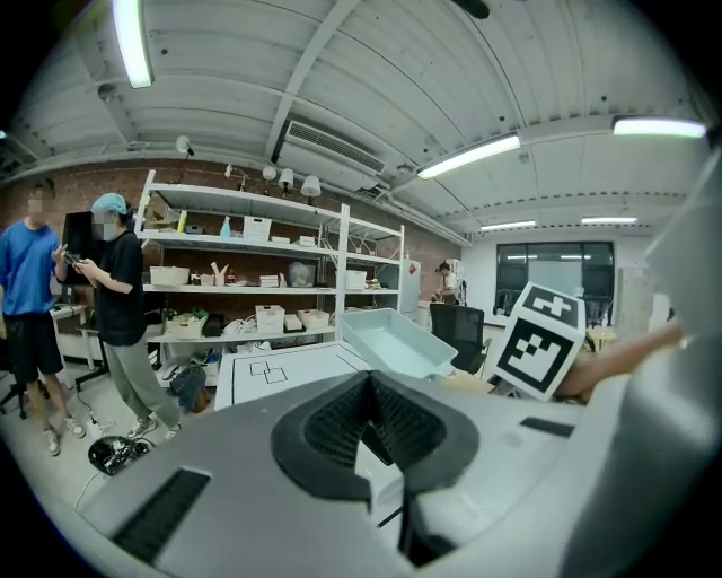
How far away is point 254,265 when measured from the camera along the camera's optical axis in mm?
1877

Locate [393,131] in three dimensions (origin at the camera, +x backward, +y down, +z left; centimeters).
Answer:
(-154.3, -181.8, -33.9)

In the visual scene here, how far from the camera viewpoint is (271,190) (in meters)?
1.90

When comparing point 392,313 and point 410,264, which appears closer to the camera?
point 392,313

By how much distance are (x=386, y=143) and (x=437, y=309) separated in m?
1.88

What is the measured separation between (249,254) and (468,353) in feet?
8.37

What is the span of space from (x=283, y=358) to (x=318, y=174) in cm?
232.4

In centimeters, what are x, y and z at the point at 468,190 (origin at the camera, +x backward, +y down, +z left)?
(-251.4, -175.9, -186.8)

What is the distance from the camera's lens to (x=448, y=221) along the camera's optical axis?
11.748ft

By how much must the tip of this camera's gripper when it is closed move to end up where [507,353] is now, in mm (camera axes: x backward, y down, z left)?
(-10, 4, -119)

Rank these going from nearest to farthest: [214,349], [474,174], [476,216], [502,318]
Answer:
[214,349] < [474,174] < [476,216] < [502,318]

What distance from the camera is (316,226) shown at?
7.314 feet

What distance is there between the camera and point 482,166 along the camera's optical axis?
185.2 cm

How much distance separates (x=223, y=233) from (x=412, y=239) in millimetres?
3269

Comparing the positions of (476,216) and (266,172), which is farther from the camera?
(476,216)

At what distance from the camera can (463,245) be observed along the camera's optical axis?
4.72m

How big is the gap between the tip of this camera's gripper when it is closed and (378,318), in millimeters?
293

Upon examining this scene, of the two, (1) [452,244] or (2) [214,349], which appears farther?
(1) [452,244]

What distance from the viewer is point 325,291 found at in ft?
5.88

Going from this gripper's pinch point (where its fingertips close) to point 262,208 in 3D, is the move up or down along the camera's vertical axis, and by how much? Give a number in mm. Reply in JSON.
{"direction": "up", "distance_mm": 898}

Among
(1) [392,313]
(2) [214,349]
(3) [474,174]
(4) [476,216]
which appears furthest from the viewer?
(4) [476,216]

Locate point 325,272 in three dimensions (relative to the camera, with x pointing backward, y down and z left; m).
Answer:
(-2.371, -0.230, 0.539)

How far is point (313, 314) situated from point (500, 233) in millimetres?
5689

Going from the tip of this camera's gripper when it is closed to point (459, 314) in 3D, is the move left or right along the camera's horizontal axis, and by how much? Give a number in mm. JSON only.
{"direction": "right", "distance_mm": 795}

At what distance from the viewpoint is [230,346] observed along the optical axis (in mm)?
1424

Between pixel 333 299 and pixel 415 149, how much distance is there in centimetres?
234.8

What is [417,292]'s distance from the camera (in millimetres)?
2792
